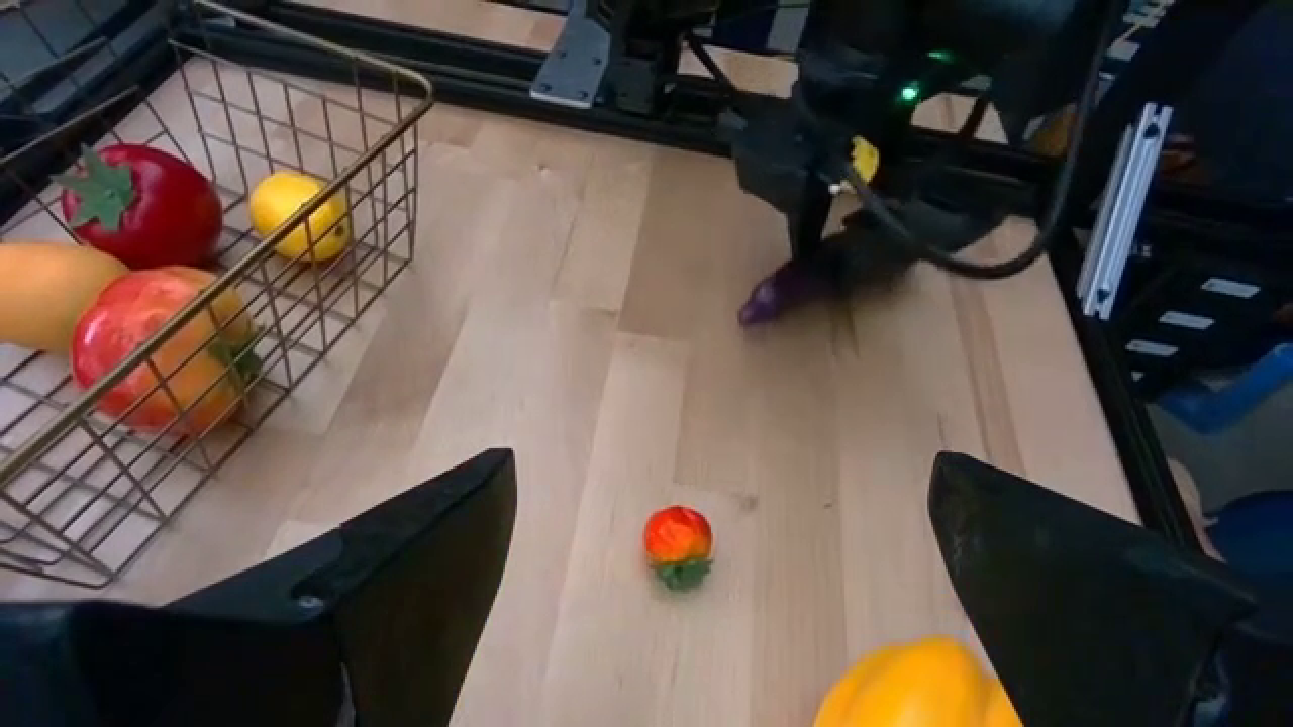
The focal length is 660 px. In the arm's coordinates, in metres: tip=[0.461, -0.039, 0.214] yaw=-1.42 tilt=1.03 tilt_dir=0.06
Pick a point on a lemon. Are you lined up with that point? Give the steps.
Lemon: pixel (285, 190)
Going straight down, the gripper lands: below the image
Error right in the image ≈ -0.205 m
Error up in the image ≈ 0.269 m
Image right, in the arm's axes = (cos(yaw), sin(yaw)) = (cos(-1.42), sin(-1.42)) = (0.150, -0.989)
Image up, in the arm's axes = (-sin(yaw), cos(yaw)) = (0.989, 0.150)
Move = error right × image right + error up × image up = -0.205 × (0.150, -0.989) + 0.269 × (0.989, 0.150) = (0.235, 0.243) m
Goal = tip + move = (0.461, -0.039) + (0.235, 0.243) = (0.696, 0.204) m
Length of the move = √(0.235² + 0.243²) = 0.338 m
Lined up (within 0.02 m)? 0.338 ≥ 0.02, so no
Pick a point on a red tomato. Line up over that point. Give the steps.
Red tomato: pixel (142, 200)
Going straight down, the gripper lands: below the image
Error right in the image ≈ -0.266 m
Error up in the image ≈ 0.237 m
Image right, in the arm's axes = (cos(yaw), sin(yaw)) = (cos(-1.42), sin(-1.42)) = (0.150, -0.989)
Image up, in the arm's axes = (-sin(yaw), cos(yaw)) = (0.989, 0.150)
Move = error right × image right + error up × image up = -0.266 × (0.150, -0.989) + 0.237 × (0.989, 0.150) = (0.194, 0.299) m
Goal = tip + move = (0.461, -0.039) + (0.194, 0.299) = (0.655, 0.260) m
Length of the move = √(0.194² + 0.299²) = 0.356 m
Lined up to begin with (within 0.02 m)? 0.356 ≥ 0.02, so no
